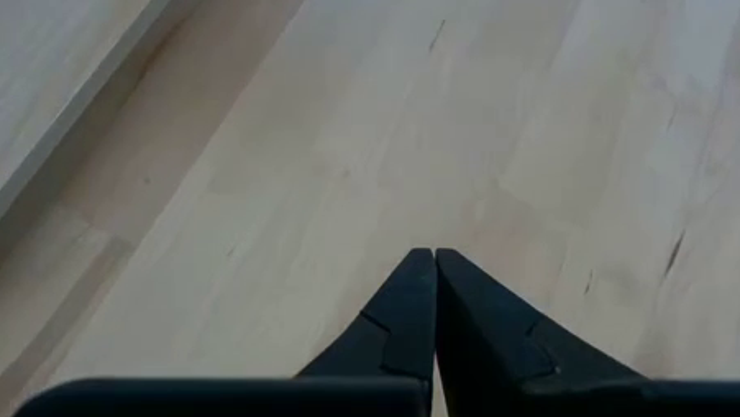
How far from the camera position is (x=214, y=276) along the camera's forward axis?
0.245m

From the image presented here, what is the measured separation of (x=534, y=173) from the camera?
0.279 meters

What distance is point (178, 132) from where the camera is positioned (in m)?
0.262

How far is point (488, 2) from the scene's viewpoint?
0.306 meters

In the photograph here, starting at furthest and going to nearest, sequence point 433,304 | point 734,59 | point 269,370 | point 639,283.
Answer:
point 734,59 > point 639,283 > point 269,370 > point 433,304

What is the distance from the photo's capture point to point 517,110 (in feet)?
0.947

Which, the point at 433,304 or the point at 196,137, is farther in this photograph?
the point at 196,137

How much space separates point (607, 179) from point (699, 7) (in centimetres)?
14.3

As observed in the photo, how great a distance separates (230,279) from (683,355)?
8.79 inches

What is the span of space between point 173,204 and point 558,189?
0.637ft

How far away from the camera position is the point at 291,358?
23.9 centimetres

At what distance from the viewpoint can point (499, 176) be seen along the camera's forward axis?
276mm

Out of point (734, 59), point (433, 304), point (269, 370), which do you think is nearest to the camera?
point (433, 304)

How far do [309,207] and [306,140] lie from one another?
0.035m

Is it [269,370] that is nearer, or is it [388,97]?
[269,370]

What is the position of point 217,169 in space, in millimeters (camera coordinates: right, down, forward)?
(-74, -19, 259)

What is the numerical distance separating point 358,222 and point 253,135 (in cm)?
6.8

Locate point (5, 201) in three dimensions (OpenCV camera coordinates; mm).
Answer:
(-141, -3, 207)

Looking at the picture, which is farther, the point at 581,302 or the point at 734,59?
the point at 734,59

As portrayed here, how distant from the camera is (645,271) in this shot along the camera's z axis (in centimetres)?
27.1

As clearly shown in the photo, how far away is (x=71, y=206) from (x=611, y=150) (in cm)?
27.5

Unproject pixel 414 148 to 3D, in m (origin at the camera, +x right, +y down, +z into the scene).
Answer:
(0.023, -0.031, 0.275)

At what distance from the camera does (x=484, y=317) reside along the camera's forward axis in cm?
7.6
